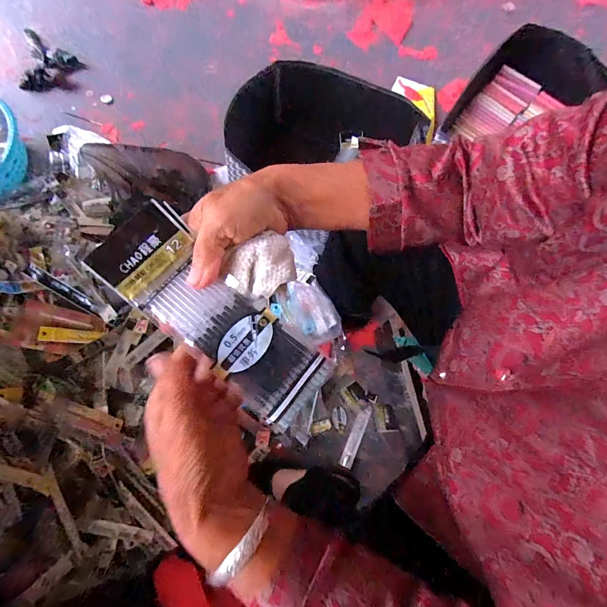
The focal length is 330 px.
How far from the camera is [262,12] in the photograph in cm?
104.5

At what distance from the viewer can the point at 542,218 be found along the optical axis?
0.240m

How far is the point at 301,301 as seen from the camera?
25.32 inches

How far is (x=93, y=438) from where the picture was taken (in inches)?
23.55

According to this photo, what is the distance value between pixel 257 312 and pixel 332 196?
4.74 inches

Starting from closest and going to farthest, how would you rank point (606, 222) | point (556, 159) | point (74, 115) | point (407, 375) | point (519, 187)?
point (606, 222) → point (556, 159) → point (519, 187) → point (407, 375) → point (74, 115)

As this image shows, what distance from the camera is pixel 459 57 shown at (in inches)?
40.08

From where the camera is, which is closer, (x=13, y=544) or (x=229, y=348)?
(x=229, y=348)

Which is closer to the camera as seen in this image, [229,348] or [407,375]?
[229,348]

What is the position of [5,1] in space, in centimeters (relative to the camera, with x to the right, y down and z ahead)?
(-92.9, -94.2, 101.9)

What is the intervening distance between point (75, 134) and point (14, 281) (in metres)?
0.487

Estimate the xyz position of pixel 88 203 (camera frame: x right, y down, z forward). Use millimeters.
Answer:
(-533, -246, 809)

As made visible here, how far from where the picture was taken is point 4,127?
0.861 metres

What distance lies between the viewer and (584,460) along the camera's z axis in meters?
0.158

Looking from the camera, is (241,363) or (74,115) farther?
(74,115)

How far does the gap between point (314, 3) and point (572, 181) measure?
1.216m

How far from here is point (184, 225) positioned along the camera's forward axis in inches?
9.43

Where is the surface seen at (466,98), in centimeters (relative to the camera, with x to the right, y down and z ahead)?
(39.5, -49.9, 79.6)

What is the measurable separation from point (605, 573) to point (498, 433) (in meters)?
0.079

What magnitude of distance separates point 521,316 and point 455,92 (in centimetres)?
103.2

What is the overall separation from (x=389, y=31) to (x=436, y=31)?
0.149 metres

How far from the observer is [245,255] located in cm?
24.5

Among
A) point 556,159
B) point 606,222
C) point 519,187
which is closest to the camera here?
point 606,222
